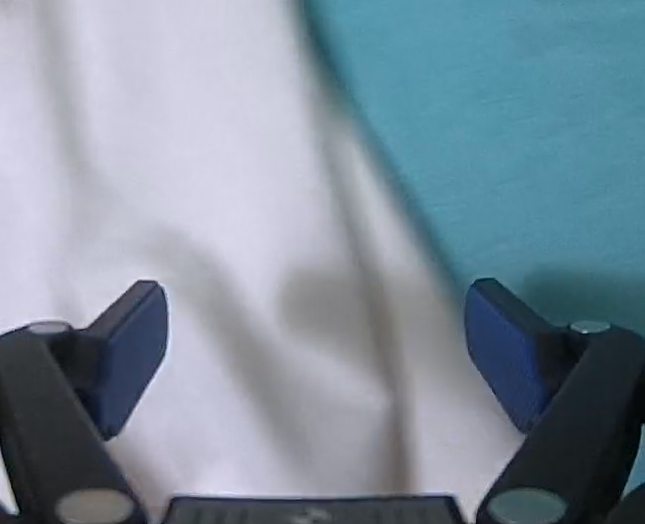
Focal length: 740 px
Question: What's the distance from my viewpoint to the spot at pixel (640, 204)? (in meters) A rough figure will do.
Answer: Somewhere near 0.17 m.

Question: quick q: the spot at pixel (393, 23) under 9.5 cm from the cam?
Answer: no

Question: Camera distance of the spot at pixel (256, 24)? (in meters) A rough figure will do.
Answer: Maybe 0.22 m.

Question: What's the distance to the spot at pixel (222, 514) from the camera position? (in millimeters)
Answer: It's 61 mm away.

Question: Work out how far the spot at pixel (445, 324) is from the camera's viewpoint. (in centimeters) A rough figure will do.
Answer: 19 cm, roughly.

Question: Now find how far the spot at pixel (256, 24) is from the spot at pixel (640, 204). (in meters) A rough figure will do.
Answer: Estimated: 0.13 m.

